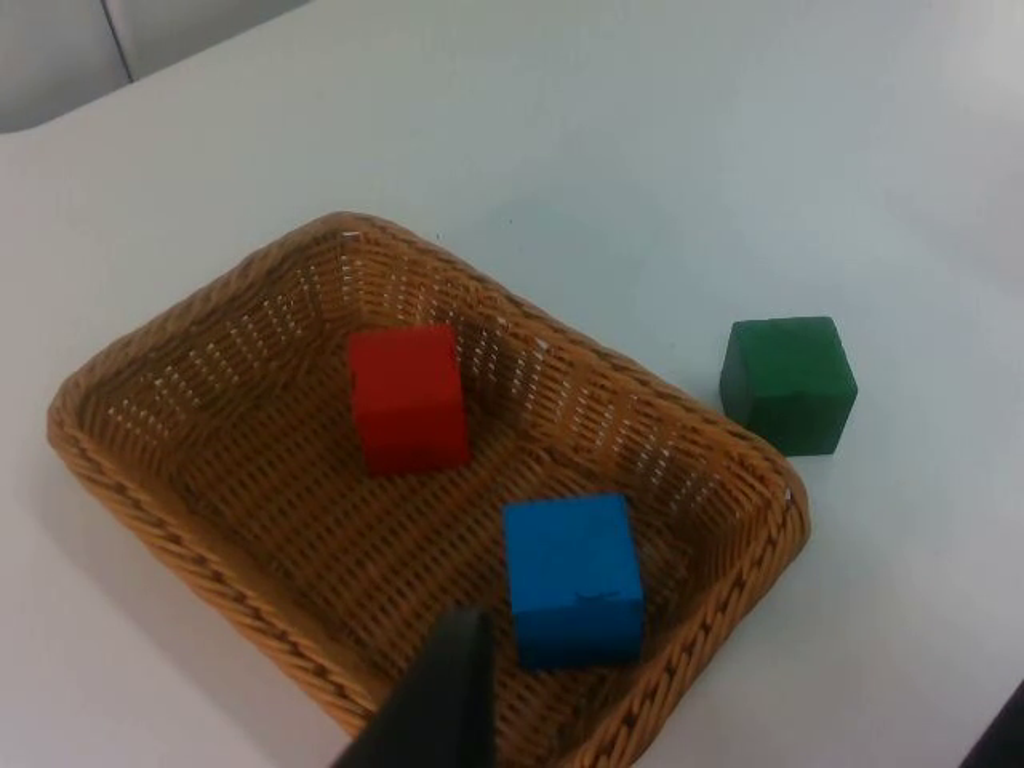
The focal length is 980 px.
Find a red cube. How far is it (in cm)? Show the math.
Location: (408, 397)
Edge pixels: (399, 328), (416, 473)
Span in the image = sqrt((416 - 399)^2 + (473 - 328)^2) = 146 px
Real span ≈ 6.9 cm
Depth = focal length * real span / span in the image = 980 * 6.9 / 146 = 46.3 cm
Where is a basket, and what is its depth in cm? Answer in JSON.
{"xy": [192, 480], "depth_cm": 46.9}
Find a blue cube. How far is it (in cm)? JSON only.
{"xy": [573, 576], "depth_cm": 37.6}
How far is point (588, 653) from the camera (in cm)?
39.6
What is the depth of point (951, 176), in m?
0.625
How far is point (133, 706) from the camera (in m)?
0.406
